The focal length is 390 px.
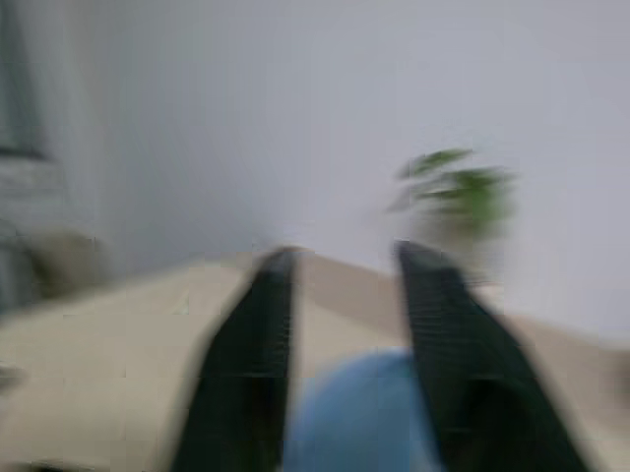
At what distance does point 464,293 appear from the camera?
0.074m

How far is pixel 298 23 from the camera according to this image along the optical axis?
810mm

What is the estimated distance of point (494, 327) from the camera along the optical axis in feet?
0.226

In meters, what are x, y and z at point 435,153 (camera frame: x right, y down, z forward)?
(0.217, -0.141, 0.667)

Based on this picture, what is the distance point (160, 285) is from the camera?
2.662ft

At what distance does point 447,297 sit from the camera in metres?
0.072

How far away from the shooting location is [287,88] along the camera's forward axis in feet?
2.786

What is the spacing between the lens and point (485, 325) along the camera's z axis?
0.069 meters

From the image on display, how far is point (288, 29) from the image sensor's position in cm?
82.3

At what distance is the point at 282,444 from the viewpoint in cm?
7.0
